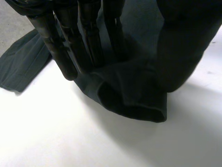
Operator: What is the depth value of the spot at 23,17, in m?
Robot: Maybe 0.636 m.
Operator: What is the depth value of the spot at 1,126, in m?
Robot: Maybe 0.220 m.
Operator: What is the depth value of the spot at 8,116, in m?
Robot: Maybe 0.230 m.
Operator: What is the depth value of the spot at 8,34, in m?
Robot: Maybe 0.621 m.
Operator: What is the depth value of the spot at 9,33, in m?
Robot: Maybe 0.623 m.
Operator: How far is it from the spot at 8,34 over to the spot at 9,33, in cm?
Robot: About 0.6 cm apart.
